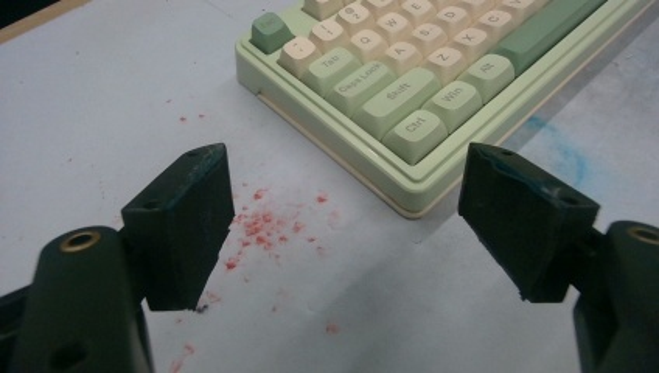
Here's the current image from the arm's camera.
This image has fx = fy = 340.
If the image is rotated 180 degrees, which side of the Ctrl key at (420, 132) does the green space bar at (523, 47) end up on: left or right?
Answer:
left
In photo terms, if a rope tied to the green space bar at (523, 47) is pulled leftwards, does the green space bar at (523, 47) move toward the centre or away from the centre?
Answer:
toward the centre
